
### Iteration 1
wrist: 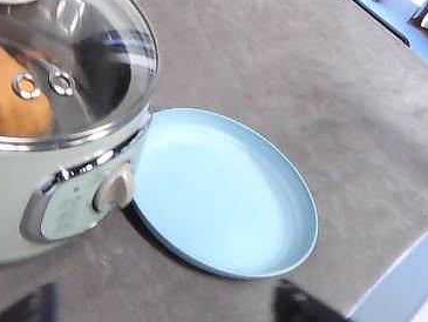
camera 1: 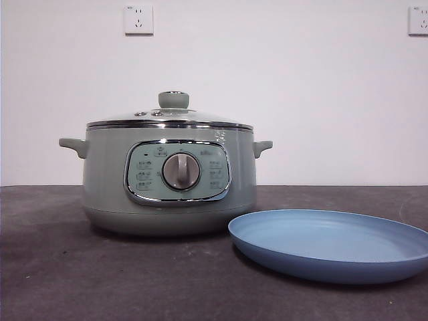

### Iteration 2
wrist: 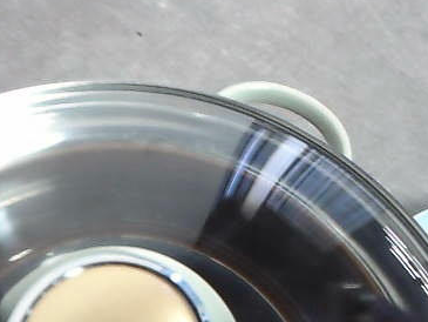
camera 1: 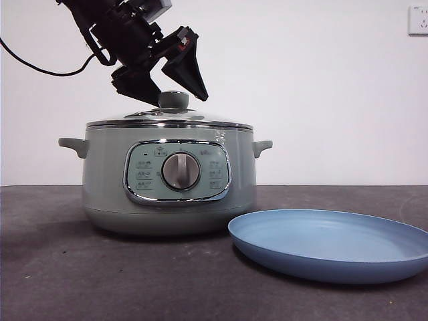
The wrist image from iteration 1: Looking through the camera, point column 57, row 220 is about 32.4 cm away.
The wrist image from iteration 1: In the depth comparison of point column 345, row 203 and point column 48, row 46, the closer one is point column 48, row 46.
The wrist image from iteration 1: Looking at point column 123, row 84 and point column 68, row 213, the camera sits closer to point column 68, row 213.
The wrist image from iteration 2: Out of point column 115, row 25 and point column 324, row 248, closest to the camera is point column 324, row 248.
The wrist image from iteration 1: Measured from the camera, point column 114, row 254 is 42.1 cm away.
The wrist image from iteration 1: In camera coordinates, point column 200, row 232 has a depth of 46.8 cm.
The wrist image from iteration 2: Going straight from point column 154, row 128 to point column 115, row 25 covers 23.6 cm.
